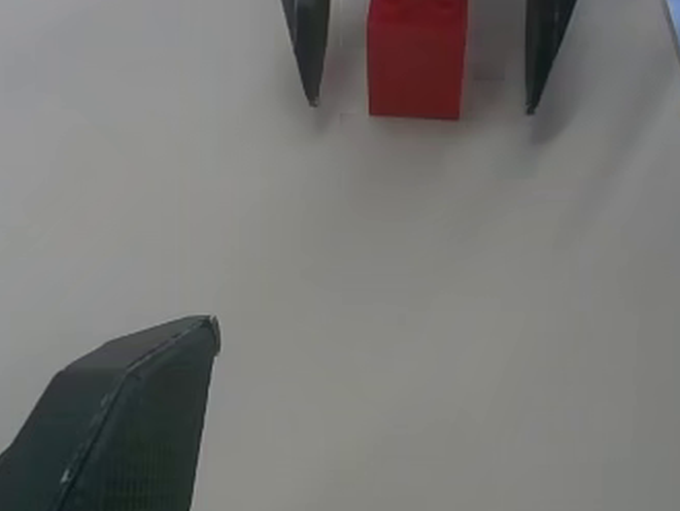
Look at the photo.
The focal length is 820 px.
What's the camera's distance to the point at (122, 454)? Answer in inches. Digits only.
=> 2.8
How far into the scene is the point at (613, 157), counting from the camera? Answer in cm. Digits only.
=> 27.6
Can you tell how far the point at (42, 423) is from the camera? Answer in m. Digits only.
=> 0.072
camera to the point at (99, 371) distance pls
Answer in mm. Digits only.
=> 78
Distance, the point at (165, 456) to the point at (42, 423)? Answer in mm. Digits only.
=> 15
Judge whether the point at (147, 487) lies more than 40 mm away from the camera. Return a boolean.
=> true
